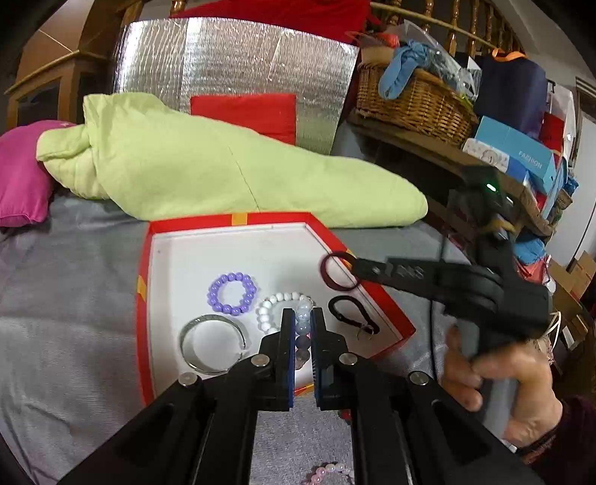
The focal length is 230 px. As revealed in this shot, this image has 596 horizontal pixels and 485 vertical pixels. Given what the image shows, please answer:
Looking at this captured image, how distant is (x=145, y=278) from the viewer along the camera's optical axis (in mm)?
216

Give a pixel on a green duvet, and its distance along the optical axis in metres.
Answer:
(208,162), 0.331 metres

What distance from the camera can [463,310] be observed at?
0.330 ft

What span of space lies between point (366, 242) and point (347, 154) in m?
0.79

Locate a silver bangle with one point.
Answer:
(212, 344)

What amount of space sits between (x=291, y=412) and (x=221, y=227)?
0.27 meters

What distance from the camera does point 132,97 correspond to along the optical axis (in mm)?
320

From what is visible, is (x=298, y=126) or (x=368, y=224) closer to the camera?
(x=368, y=224)

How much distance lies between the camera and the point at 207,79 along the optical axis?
675 mm

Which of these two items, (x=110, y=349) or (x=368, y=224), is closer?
(x=110, y=349)

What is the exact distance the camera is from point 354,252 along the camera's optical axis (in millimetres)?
384

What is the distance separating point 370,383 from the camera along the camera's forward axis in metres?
0.06

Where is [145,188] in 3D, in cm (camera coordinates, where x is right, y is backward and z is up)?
(-23.8, -29.9, 8.8)

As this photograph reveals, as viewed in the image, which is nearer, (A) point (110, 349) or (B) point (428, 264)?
(B) point (428, 264)

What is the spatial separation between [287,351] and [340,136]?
1096 millimetres

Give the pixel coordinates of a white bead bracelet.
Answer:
[269, 309]

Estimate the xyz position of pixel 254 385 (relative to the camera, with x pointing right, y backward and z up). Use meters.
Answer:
(-0.015, -0.067, -0.048)

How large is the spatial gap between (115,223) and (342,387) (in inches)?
17.01

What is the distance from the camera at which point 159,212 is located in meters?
0.33

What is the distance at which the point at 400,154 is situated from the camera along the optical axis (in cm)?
104.0

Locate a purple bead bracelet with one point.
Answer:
[232,293]

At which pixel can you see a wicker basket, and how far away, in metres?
(412, 98), 0.557 metres

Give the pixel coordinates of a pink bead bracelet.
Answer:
[329, 469]
